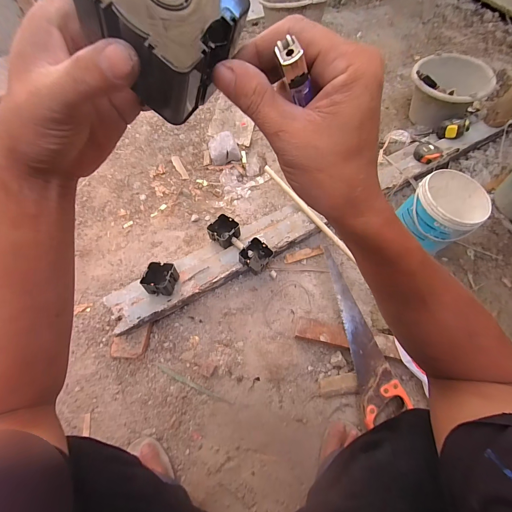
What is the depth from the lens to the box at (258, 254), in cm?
72.7
